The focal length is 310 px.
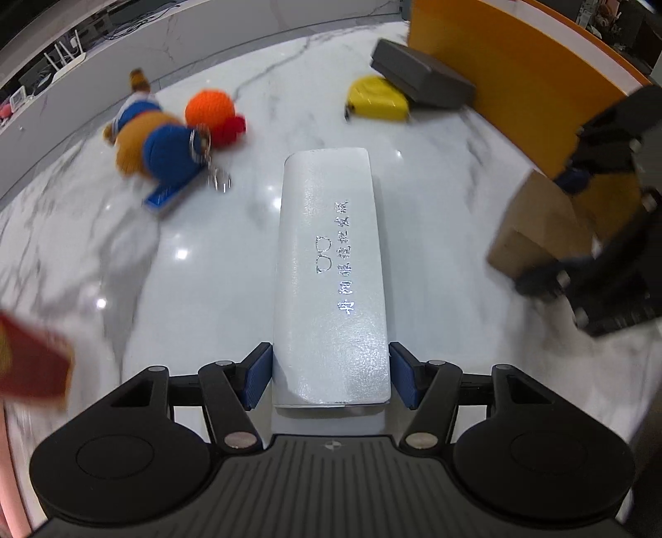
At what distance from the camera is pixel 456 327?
0.169 metres

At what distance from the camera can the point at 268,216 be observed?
204mm

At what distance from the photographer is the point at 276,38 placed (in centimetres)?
113.5

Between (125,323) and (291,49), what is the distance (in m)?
0.364

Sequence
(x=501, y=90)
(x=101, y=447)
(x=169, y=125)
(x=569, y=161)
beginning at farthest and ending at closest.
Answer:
(x=501, y=90), (x=169, y=125), (x=569, y=161), (x=101, y=447)

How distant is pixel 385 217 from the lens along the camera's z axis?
0.200 metres

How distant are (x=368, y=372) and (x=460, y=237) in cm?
11.8

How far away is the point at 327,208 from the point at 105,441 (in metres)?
0.141

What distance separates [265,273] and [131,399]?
0.400 feet

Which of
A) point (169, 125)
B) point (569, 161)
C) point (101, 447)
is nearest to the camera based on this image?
point (101, 447)

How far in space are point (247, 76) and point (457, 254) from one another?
29.5 centimetres

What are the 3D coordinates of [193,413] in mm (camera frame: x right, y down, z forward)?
(-80, 77, 152)

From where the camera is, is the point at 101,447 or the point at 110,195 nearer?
the point at 101,447

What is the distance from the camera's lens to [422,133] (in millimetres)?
236

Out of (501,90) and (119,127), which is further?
(501,90)

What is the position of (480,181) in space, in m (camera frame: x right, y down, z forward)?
(0.115, -0.075, 0.214)

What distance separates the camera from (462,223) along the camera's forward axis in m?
0.197

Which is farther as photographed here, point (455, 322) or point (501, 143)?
point (501, 143)

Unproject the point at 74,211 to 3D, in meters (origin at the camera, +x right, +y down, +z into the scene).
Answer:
(-0.255, -0.066, 0.222)

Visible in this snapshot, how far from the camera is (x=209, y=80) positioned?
0.294 m

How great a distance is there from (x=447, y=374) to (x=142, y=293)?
191 millimetres

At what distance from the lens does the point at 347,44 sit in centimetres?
31.7

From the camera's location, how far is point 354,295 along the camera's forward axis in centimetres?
14.1
